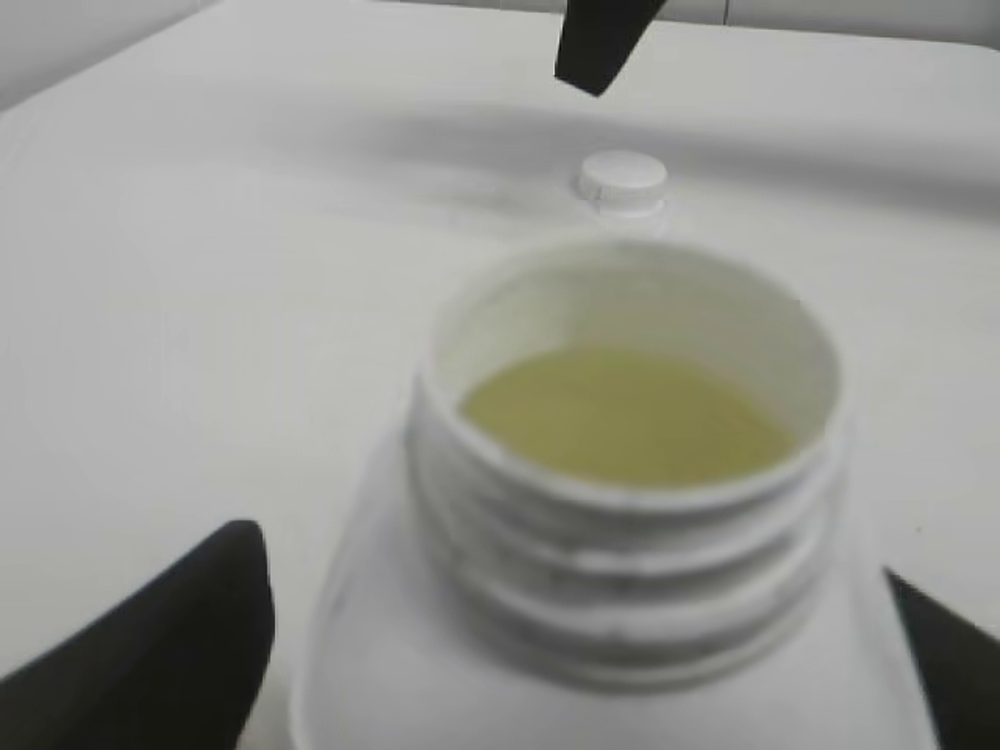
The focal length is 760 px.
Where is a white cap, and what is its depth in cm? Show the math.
Position in the image: (622, 183)
Endpoints: (578, 177), (664, 189)
Apparent size = sqrt((664 - 578)^2 + (189 - 177)^2) = 87 px
Real size: about 3.8 cm
Distance from the camera = focal length * real size / apparent size = 760 * 3.8 / 87 = 33.2 cm
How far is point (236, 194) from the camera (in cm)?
31.3
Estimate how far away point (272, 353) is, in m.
0.245
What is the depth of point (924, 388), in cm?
24.5
